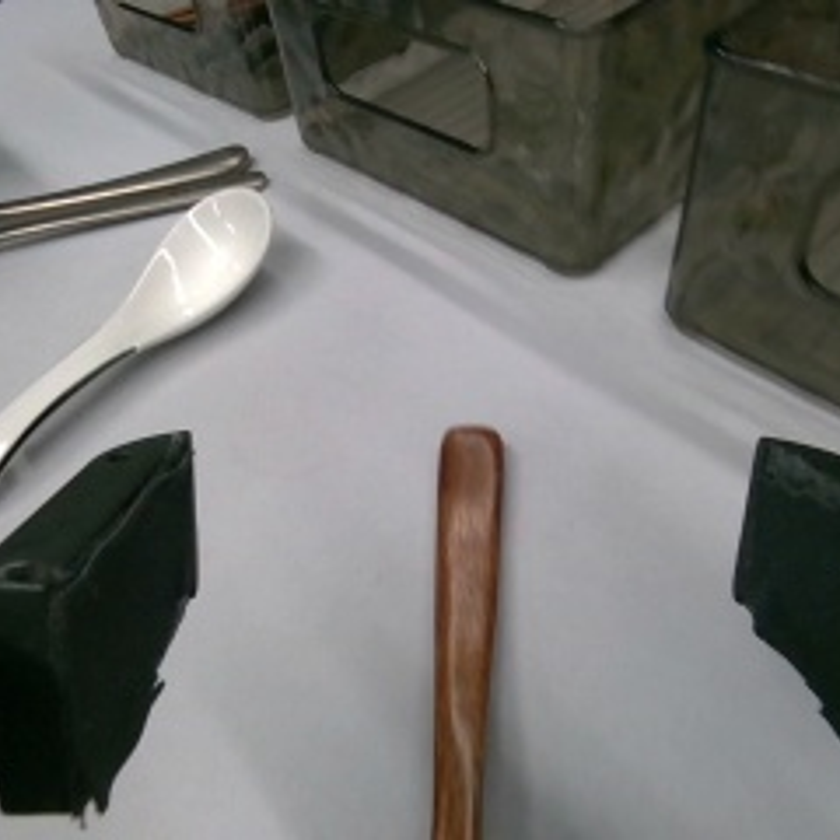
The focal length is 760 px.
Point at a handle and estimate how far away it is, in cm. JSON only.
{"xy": [470, 460], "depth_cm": 18.5}
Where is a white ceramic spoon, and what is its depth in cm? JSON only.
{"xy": [197, 274], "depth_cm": 24.3}
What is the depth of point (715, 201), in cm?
18.0
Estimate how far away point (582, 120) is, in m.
0.20
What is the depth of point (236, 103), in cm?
34.2
